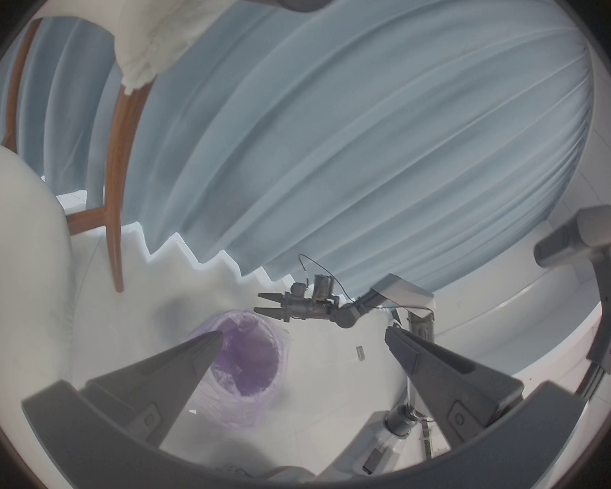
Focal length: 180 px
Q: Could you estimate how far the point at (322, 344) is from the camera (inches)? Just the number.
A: 37.4
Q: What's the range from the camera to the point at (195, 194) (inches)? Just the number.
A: 17.5
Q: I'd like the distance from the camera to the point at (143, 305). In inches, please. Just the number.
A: 15.7
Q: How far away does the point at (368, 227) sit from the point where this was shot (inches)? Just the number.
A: 24.5
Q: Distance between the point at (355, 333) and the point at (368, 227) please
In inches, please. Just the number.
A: 41.3
